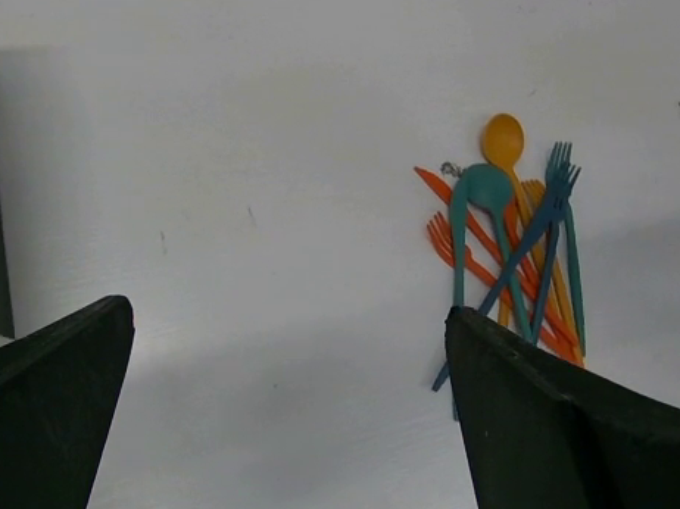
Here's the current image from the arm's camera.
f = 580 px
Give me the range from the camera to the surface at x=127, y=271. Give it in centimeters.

37.6 cm

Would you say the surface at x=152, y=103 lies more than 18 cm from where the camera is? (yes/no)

yes

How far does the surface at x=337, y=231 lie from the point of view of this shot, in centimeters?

43.0 cm

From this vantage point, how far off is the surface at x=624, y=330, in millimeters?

493 mm

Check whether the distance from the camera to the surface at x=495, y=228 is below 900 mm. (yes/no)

yes

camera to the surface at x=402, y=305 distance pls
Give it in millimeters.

433 mm

